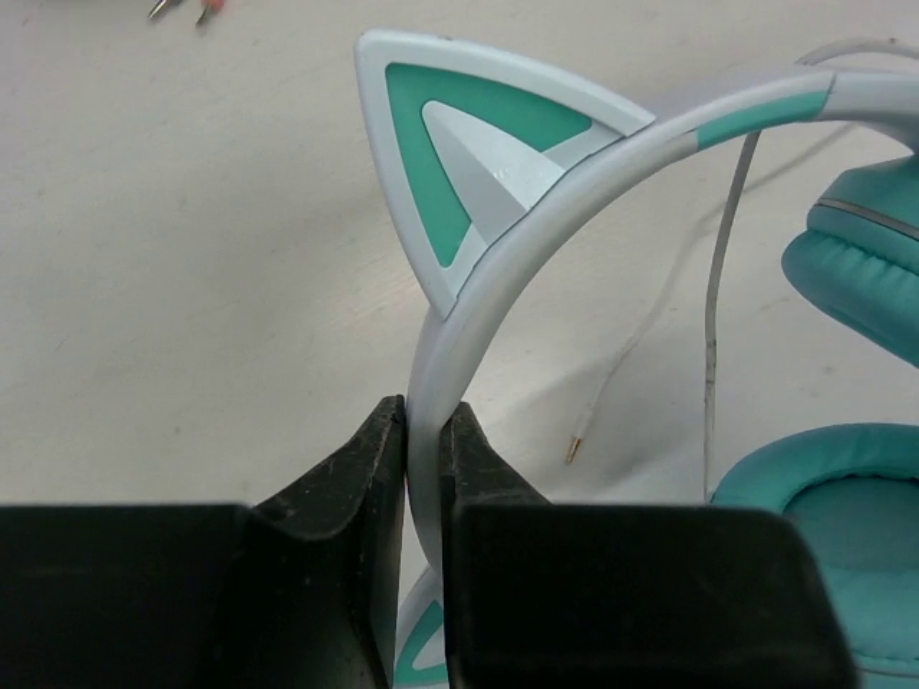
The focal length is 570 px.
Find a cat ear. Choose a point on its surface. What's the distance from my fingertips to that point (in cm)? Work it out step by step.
Where the fingertips would meet: at (428, 413), depth ≈ 14.9 cm
Cat ear: at (477, 128), depth ≈ 10.1 cm
Forward = object depth − fingertip depth = 10.1 − 14.9 = -4.8 cm
Right of the fingertips ≈ 1.0 cm
Down from the fingertips ≈ -5.7 cm
Total distance = √(forward² + right² + down²) = √((-4.8)² + 1.0² + (-5.7)²) = 7.5 cm
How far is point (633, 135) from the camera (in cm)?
9.9
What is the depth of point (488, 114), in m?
0.100
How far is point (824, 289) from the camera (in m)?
0.126
